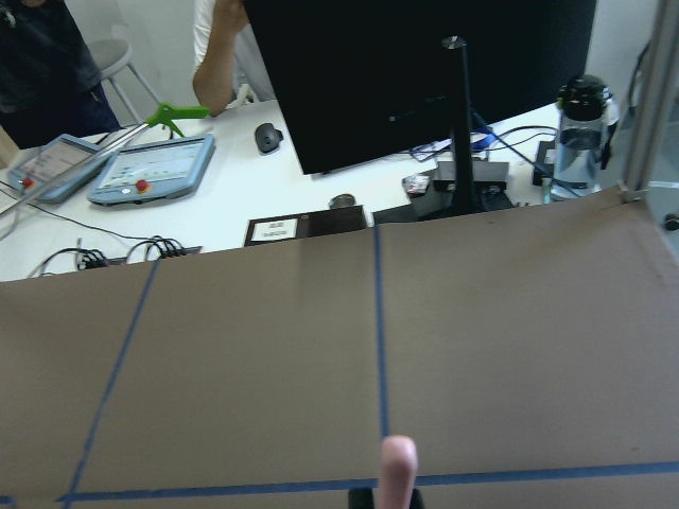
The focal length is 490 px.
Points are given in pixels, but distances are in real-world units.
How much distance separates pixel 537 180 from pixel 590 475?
567 millimetres

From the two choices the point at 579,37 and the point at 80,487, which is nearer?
the point at 80,487

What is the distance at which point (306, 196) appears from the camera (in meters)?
1.060

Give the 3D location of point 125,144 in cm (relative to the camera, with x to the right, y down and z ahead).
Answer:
(-59.9, -30.1, 136.5)

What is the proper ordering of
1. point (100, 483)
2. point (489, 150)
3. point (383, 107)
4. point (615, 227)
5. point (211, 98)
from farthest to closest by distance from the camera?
1. point (211, 98)
2. point (489, 150)
3. point (383, 107)
4. point (615, 227)
5. point (100, 483)

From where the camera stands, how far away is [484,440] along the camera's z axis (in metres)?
0.540

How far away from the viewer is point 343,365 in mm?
644

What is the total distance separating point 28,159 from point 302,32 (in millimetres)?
1142

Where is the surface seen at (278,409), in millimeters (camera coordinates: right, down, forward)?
(-79, 199, 622)

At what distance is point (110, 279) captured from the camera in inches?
34.20

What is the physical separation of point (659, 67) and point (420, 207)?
0.449 m

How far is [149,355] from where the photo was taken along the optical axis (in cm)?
73.0

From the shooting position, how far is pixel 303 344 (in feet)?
2.238

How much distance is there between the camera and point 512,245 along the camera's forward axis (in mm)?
716

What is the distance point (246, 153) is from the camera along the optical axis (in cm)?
122.9

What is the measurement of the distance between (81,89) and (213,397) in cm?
135.5

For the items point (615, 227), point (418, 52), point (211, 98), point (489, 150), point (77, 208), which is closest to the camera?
point (615, 227)

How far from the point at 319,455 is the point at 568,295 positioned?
0.374 meters

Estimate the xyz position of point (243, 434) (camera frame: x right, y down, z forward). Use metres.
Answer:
(-0.121, 0.226, 0.610)

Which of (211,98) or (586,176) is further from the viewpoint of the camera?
(211,98)

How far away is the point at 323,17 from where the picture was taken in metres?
0.683

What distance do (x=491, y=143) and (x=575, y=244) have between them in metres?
0.403
